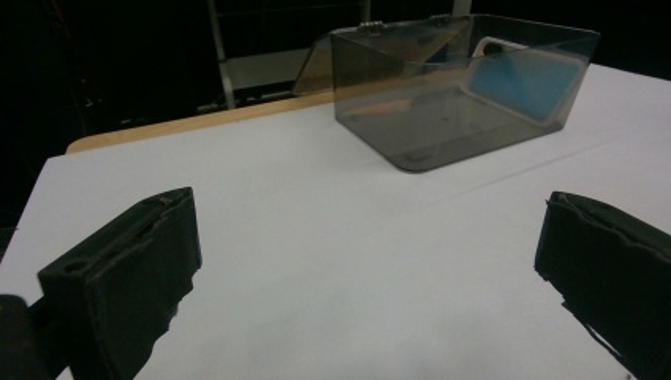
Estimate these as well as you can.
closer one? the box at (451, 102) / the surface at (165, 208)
That's the surface at (165, 208).
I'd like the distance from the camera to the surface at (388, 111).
Somewhere near 12.2 inches.
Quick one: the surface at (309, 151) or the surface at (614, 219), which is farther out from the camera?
The surface at (309, 151), I'd say.
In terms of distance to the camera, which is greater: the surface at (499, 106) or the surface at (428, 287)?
The surface at (499, 106), by depth.
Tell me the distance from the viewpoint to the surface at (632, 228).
Its depth is about 2.6 inches.
